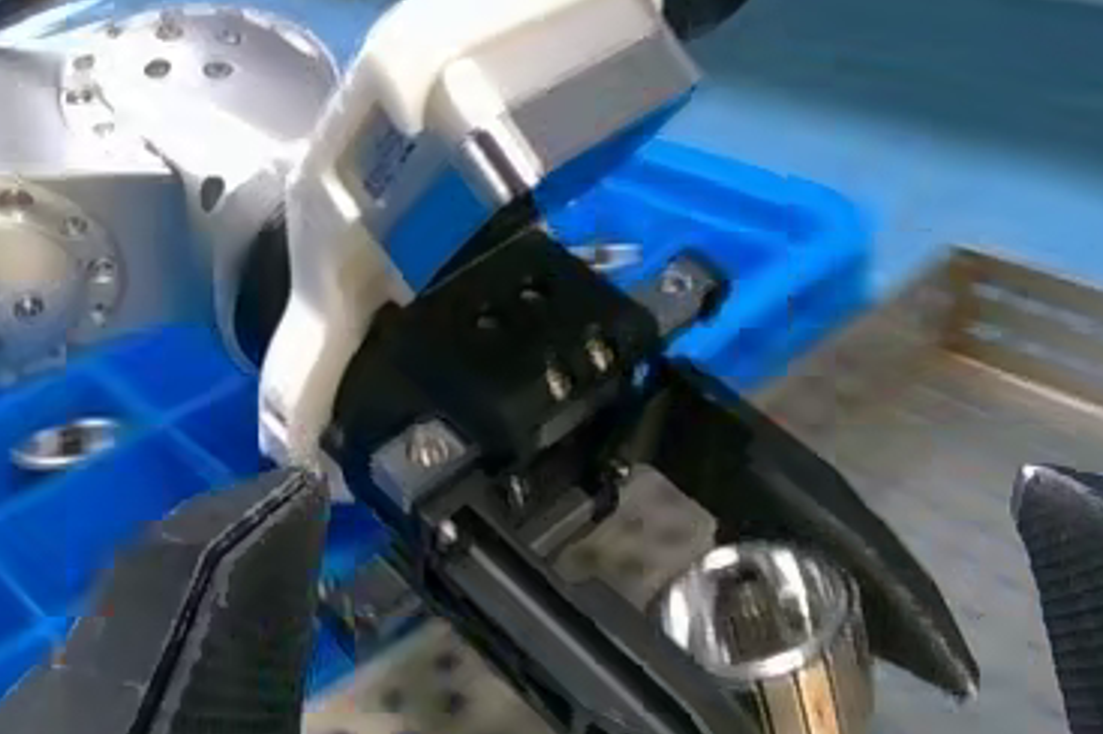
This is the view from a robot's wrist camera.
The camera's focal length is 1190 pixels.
What's the minimum gripper opening that fits around the shiny ribbed metal roller? I need it in centimetres. Return JSON.
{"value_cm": 3.8}
